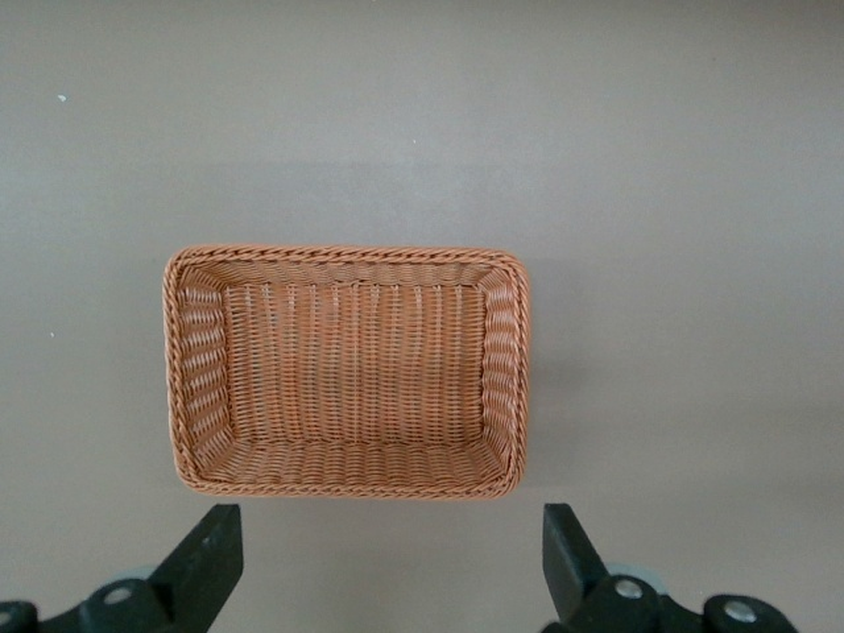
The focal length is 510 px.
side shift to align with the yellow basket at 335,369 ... 0.085 m to the left
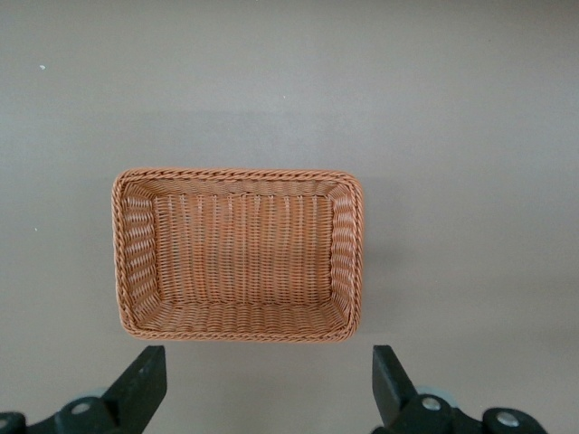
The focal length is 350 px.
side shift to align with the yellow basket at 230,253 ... 0.085 m to the left
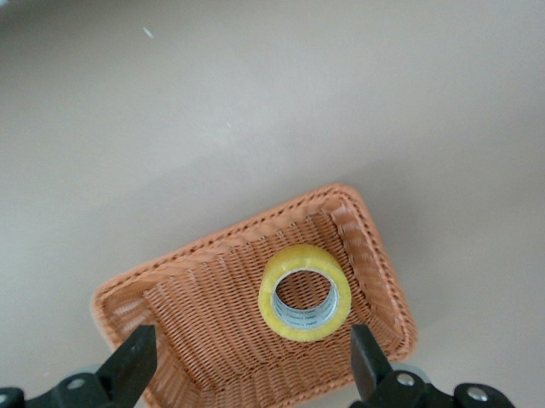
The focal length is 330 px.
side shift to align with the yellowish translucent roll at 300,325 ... 0.040 m to the right
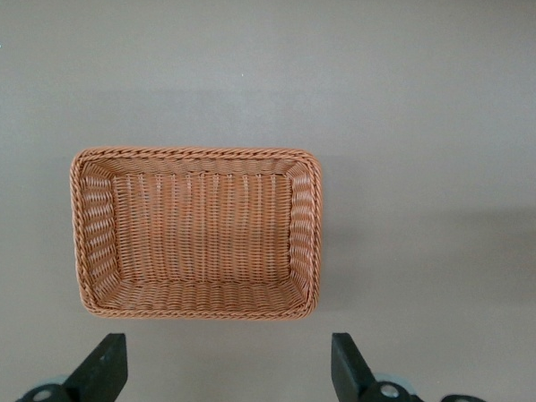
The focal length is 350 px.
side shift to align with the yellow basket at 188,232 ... 0.088 m to the left
